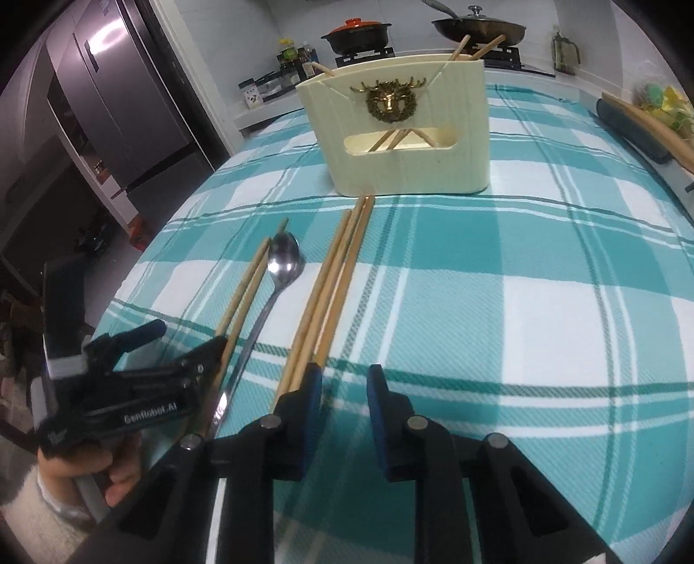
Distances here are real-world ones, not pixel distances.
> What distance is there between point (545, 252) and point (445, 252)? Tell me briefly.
About 80 mm, straight-line.
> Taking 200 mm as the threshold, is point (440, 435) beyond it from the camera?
Nope.
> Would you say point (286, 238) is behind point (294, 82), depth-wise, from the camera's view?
Nope.
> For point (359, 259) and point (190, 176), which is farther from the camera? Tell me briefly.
The farther one is point (190, 176).
